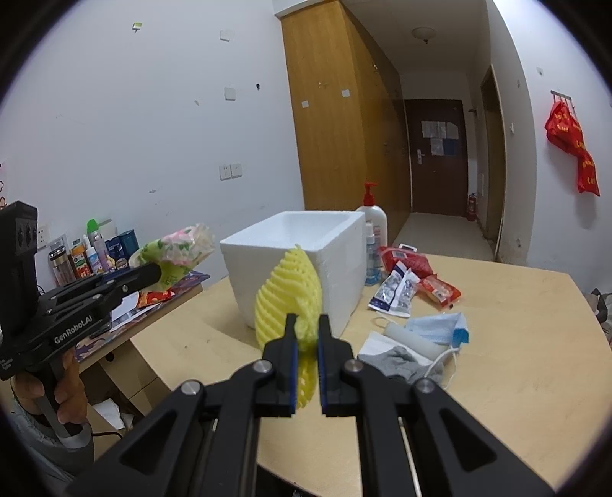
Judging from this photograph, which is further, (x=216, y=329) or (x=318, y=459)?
(x=216, y=329)

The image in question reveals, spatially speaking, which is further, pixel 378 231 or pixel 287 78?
pixel 287 78

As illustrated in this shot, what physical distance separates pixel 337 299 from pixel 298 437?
184 millimetres

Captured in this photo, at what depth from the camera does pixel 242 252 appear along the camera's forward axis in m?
0.318

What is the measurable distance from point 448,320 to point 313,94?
74.76 inches

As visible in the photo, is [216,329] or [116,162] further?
[116,162]

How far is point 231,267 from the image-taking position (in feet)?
1.131

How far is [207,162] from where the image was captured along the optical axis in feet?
3.787

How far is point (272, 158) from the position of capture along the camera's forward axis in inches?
62.83

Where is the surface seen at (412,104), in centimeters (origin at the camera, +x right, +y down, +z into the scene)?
(179.3, -264.2, 304.6)

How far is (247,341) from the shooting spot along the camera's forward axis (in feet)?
1.186

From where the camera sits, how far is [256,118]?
4.556ft

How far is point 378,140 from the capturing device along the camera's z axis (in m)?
1.847

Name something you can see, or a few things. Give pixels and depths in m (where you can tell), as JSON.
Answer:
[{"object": "foam box", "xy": [338, 274], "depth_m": 0.305}, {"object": "wooden table", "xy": [516, 363]}, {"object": "grey sock", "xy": [398, 361], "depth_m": 0.262}, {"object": "blue face mask", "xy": [440, 327], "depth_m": 0.297}, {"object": "pump bottle", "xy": [378, 229]}, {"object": "yellow foam fruit net", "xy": [287, 294]}]

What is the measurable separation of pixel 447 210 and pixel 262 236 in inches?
160.46

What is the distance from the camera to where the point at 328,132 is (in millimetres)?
1638

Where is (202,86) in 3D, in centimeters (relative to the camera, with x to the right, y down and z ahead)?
(-60.8, -100.7, 98.3)

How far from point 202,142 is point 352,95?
3.691 ft
